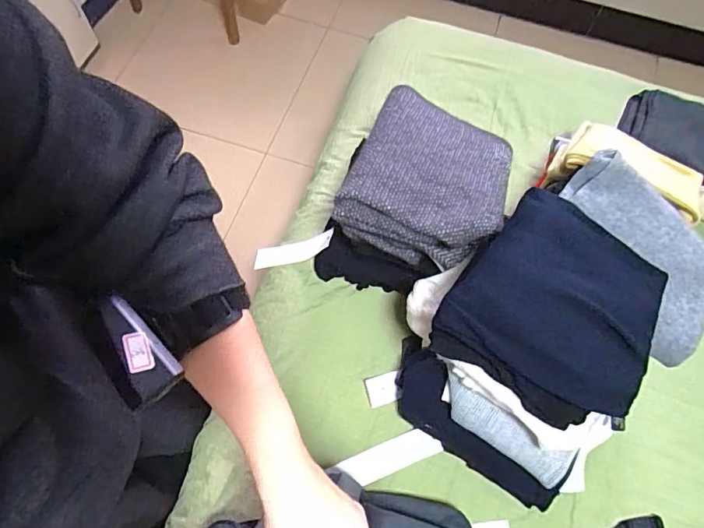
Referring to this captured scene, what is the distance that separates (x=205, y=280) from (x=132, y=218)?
0.192 ft

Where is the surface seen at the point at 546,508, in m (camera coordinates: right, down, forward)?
(0.287, 0.362, 0.697)

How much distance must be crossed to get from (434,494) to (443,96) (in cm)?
78.3

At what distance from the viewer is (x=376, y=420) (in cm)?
76.7

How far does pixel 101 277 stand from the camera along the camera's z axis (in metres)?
0.289

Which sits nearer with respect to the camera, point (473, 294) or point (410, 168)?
point (473, 294)

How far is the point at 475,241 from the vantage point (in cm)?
68.2

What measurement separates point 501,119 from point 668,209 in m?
0.435

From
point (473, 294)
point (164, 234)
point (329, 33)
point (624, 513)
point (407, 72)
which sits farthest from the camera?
point (329, 33)

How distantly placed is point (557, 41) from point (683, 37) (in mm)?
369

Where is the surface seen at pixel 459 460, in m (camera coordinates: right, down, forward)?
(0.172, 0.316, 0.757)

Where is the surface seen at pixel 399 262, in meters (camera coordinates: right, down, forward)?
(0.078, -0.003, 0.768)

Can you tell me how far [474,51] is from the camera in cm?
104.7

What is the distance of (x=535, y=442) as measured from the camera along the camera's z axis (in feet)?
2.083

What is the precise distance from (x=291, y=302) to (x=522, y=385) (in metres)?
0.413

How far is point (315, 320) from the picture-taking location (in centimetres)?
81.4

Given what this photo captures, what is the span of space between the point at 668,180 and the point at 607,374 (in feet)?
1.451

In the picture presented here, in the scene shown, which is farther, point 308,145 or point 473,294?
point 308,145

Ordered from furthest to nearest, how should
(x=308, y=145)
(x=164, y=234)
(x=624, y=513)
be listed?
(x=308, y=145) → (x=624, y=513) → (x=164, y=234)

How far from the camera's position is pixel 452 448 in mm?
738

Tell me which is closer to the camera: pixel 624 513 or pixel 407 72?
pixel 624 513

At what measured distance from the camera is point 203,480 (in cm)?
72.7

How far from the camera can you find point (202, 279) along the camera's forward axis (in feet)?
1.006
